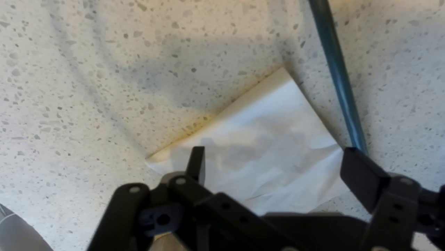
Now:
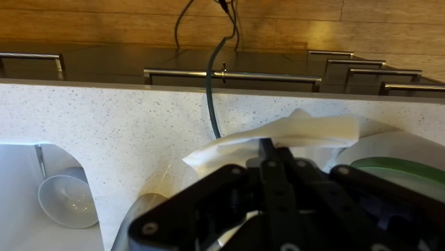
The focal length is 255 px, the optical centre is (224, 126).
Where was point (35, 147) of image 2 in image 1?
out of view
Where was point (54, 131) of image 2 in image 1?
out of view
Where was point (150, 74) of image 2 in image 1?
out of view
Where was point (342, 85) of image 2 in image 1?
out of view
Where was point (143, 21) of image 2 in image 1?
out of view
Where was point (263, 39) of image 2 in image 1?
out of view
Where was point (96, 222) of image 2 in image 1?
out of view
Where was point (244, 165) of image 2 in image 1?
moved
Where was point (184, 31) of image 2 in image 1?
out of view
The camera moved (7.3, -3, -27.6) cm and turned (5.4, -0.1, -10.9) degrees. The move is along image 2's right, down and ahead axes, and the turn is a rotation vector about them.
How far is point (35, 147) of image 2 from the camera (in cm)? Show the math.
Same point in image 1: out of view, so can't triangulate
Estimated depth ≈ 71.7 cm
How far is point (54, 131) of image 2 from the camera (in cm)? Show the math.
Same point in image 1: out of view, so can't triangulate
Estimated depth ≈ 45.9 cm
